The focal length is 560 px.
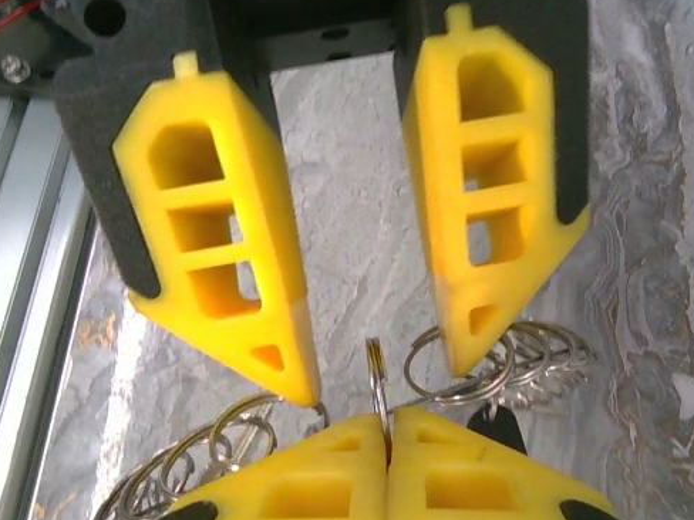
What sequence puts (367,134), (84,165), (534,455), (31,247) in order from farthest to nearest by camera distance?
(367,134) → (31,247) → (534,455) → (84,165)

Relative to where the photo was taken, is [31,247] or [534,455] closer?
[534,455]

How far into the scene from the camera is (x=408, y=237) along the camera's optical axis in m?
0.29

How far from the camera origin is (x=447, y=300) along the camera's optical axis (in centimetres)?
9.7

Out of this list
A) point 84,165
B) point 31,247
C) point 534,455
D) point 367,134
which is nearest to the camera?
point 84,165

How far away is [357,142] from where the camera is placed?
1.004 ft

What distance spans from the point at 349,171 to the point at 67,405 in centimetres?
17.2

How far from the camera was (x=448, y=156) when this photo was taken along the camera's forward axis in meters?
0.09

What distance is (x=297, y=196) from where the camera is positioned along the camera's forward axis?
292 millimetres

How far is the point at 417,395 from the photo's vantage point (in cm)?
25.6

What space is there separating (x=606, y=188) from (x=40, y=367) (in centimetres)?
29.9

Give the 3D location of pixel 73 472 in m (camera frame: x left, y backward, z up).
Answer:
(0.112, -0.239, -0.087)

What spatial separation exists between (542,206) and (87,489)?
8.89 inches

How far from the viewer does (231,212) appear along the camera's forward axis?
9.8 cm

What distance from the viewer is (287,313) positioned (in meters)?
0.10

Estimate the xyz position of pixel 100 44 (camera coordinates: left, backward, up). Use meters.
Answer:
(0.037, -0.083, 0.032)

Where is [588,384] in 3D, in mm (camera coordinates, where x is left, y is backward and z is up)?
(-115, -261, -60)

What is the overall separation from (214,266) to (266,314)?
13 mm

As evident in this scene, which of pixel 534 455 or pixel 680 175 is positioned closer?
pixel 534 455

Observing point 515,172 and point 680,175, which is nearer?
point 515,172

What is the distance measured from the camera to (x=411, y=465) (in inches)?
2.88

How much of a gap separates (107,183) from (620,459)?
25.1 cm

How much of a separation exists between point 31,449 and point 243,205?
0.693 ft
